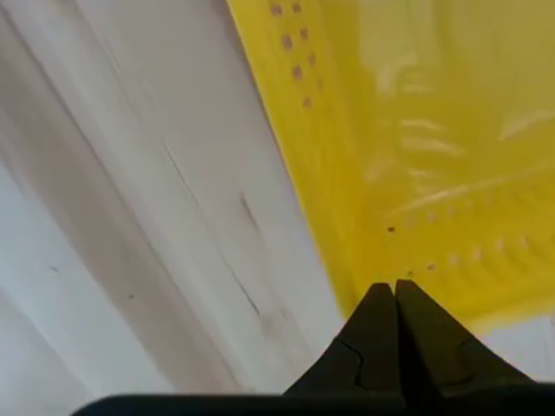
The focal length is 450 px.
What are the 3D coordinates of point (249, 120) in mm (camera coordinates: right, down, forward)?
(-12, -40, 212)

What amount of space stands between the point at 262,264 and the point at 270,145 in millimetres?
65

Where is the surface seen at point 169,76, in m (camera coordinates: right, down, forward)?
(-0.045, -0.057, 0.205)

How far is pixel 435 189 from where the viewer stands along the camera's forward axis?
0.211 metres

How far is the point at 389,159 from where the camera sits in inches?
8.12

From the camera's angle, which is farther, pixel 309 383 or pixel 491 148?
pixel 491 148

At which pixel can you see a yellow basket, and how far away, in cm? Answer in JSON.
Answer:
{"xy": [545, 124], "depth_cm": 19.6}

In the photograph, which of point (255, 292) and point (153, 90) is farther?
point (255, 292)

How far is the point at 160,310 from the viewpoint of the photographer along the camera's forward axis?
0.255m

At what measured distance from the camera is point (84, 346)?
0.266 metres

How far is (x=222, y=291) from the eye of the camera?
24.9cm

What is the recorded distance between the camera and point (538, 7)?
0.178 m

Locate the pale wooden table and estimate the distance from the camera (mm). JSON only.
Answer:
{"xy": [70, 251], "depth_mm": 242}

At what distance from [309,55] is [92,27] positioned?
0.295ft

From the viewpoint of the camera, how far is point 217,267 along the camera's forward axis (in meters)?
0.243

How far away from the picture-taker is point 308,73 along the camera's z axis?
7.15 inches

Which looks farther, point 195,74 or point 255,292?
point 255,292

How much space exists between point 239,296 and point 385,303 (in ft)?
0.557

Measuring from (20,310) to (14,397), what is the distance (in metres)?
0.065
